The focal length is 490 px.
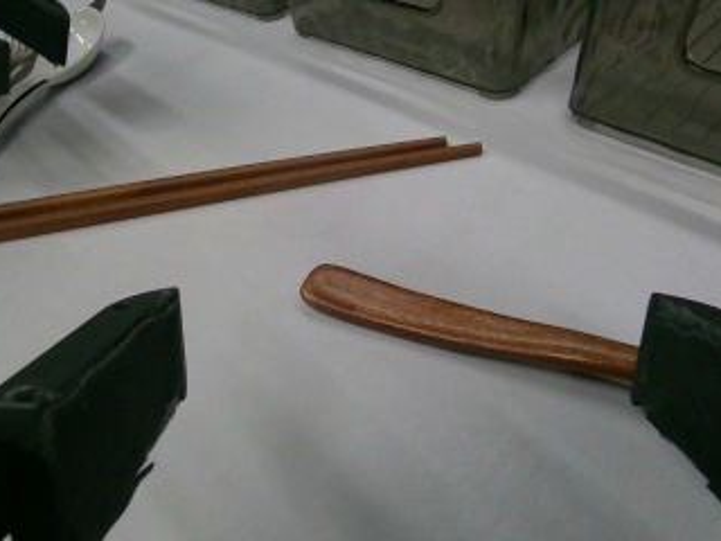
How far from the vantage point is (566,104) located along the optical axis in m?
0.206

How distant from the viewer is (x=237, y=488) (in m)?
0.124

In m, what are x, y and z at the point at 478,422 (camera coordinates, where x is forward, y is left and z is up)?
(0.125, -0.030, -0.039)

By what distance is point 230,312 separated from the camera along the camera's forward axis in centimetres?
16.1

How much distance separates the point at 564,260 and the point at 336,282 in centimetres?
7.2

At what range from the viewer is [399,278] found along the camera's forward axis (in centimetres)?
16.0

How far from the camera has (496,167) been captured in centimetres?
18.7

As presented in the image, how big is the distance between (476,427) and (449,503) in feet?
0.066

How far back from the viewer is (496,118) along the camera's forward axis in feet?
0.678

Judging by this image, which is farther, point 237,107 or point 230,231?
point 237,107

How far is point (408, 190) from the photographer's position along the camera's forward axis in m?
0.186

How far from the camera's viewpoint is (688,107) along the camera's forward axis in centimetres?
16.3

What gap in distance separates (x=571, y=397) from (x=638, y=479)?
0.075 feet

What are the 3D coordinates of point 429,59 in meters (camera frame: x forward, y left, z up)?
(0.229, -0.032, 0.099)

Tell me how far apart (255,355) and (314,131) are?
0.115m

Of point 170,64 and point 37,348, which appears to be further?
point 170,64

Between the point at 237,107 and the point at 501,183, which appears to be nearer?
the point at 501,183

